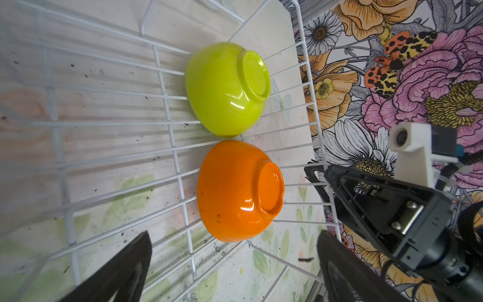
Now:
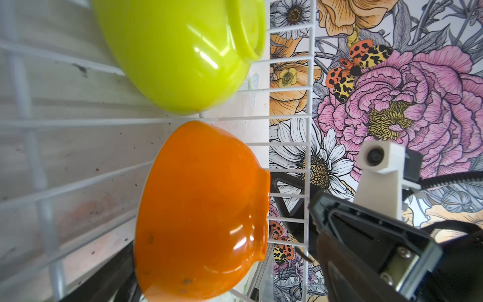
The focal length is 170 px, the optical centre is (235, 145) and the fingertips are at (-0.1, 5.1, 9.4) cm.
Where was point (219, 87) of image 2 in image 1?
[246, 119]
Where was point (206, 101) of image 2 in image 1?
[240, 128]
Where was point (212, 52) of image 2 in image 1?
[239, 103]
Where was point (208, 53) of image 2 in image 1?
[237, 103]
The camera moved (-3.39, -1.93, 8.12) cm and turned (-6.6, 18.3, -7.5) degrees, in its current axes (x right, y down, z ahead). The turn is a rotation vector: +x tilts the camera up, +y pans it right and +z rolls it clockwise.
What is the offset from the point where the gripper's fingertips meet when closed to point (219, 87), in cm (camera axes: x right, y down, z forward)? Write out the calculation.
Match in image 1: (246, 119)
Lens distortion: small
Without the rotation = (246, 119) rotated by (6.6, -18.3, 7.5) degrees = (195, 95)
Disparity in x = 195 - 219 = -24 px
Pixels from centre = 195 - 235 = -40 px
Depth = (focal length * move right - pixels from centre * move ahead) / disparity = (170 * (-3.39) - (-40) * 8.12) / (-24) = (-576.3 - (-324.8)) / (-24) = -251.5 / (-24) = 10.5 cm
Right of the camera: about -1.0 cm
Down from the camera: about -3.4 cm
Offset = (right, down, depth) - fingertips = (-1.0, -3.4, 10.5) - (-0.1, 5.1, 9.4) = (-0.9, -8.5, 1.1) cm
Between the fingers? no
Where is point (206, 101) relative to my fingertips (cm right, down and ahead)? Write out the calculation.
Match in image 1: (240, 128)
Lens distortion: small
Without the rotation = (240, 128) rotated by (6.6, -18.3, 7.5) degrees = (188, 104)
Disparity in x = 188 - 206 = -18 px
Pixels from centre = 188 - 235 = -47 px
Depth = (focal length * move right - pixels from centre * move ahead) / disparity = (170 * (-3.39) - (-47) * 8.12) / (-18) = (-576.3 - (-381.64)) / (-18) = -194.66 / (-18) = 10.8 cm
Right of the camera: about -1.8 cm
Down from the camera: about -2.6 cm
Offset = (right, down, depth) - fingertips = (-1.8, -2.6, 10.8) - (-0.1, 5.1, 9.4) = (-1.7, -7.7, 1.4) cm
Between the fingers? no
